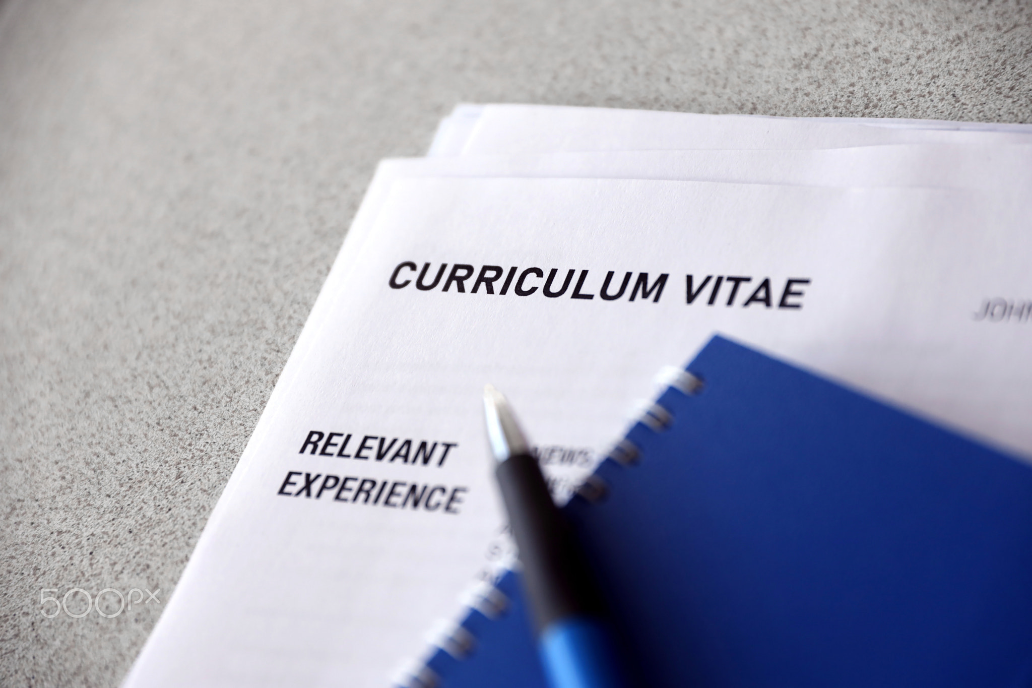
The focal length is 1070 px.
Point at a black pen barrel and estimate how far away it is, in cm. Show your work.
Position in the image: (545, 547)
Edges: (512, 456), (570, 615)
Size in pixels = √((570 − 512)² + (615 − 456)²) = 169 px
Physical size ≈ 2.8 cm
Depth = focal length × physical size ÷ size in pixels = 1070 × 2.8 ÷ 169 = 17.7 cm
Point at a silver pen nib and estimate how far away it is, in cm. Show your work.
Position in the image: (503, 426)
Edges: (487, 385), (513, 455)
Size in pixels = √((513 − 487)² + (455 − 385)²) = 75 px
Physical size ≈ 1.3 cm
Depth = focal length × physical size ÷ size in pixels = 1070 × 1.3 ÷ 75 = 18.5 cm
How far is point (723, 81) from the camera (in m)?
0.26
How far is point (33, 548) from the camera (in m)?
0.23
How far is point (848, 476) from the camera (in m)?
0.18
